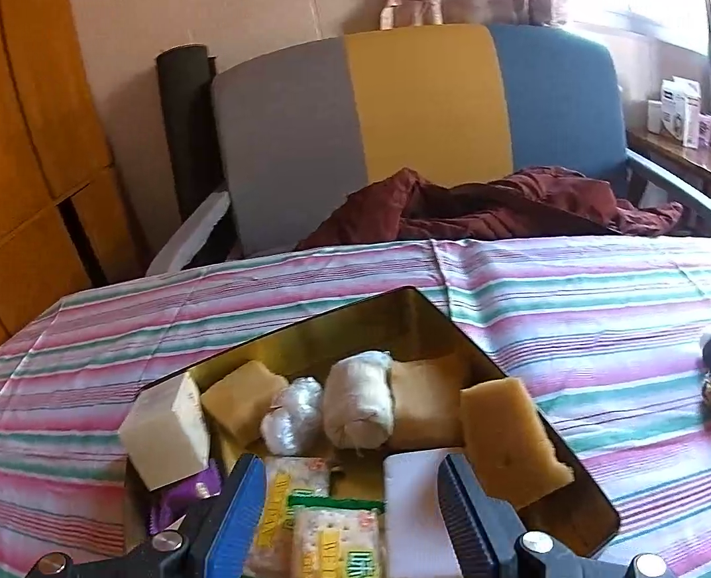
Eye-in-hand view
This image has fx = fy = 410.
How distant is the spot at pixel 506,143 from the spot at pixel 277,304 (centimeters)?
78.9 cm or so.

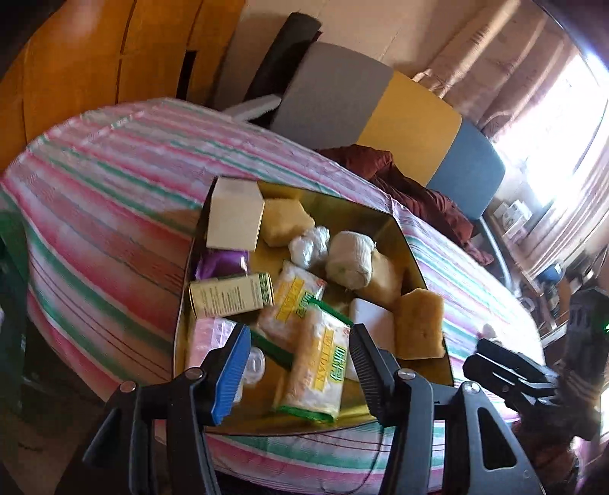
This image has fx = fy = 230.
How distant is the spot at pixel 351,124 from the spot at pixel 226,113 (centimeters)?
54.6 cm or so.

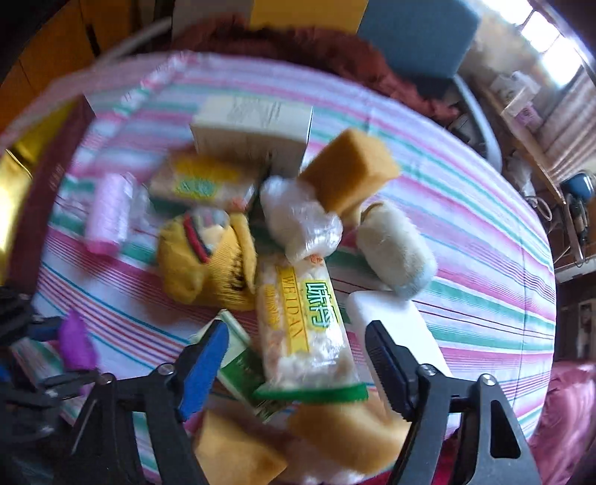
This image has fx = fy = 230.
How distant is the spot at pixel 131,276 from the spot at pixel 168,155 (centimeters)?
12.3 cm or so.

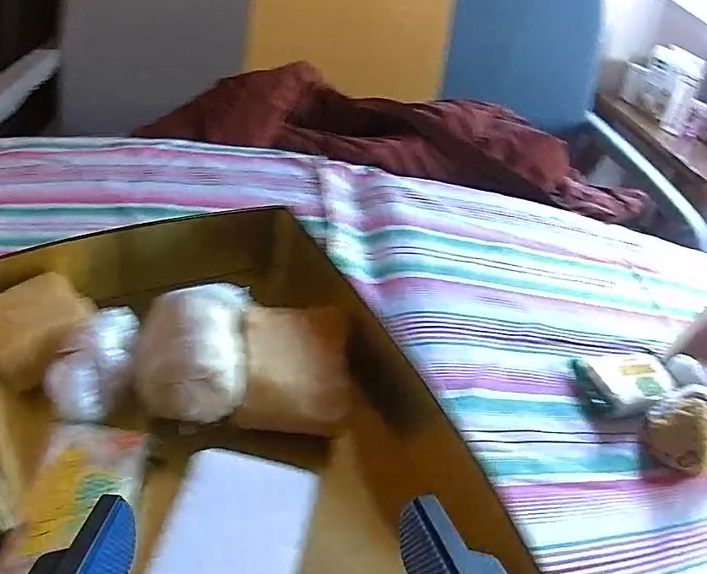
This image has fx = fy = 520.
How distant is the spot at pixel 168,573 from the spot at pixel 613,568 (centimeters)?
24.0 cm or so.

